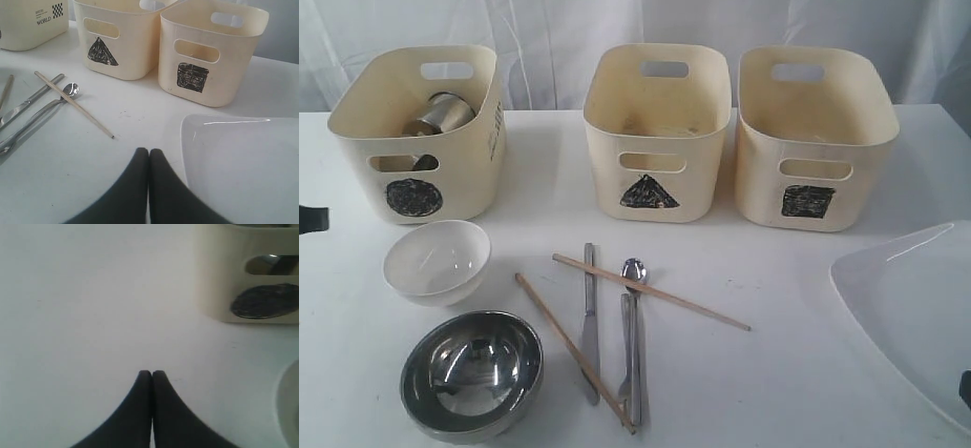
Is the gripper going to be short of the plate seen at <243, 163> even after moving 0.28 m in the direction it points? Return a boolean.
False
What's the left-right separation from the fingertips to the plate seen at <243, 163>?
That's 0.136 m right.
